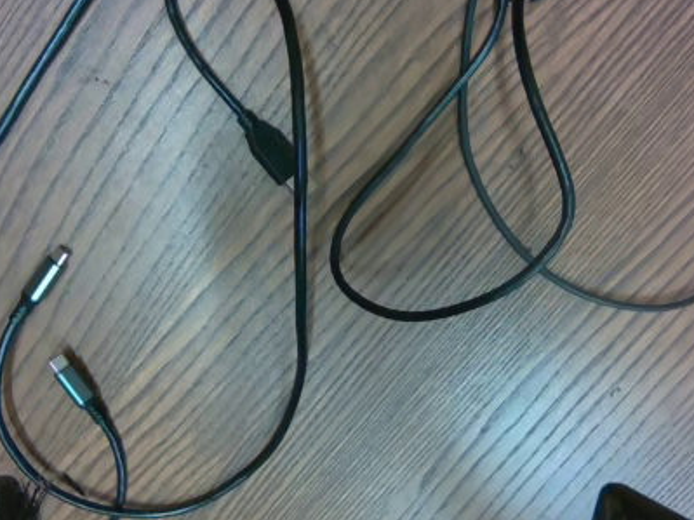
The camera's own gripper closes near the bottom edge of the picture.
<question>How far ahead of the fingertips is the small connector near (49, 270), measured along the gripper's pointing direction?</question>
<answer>7.2 in</answer>
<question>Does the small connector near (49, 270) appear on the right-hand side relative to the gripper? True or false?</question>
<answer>false</answer>
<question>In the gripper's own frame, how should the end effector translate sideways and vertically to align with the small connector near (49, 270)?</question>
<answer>5.2 in to the left / 1.1 in down</answer>
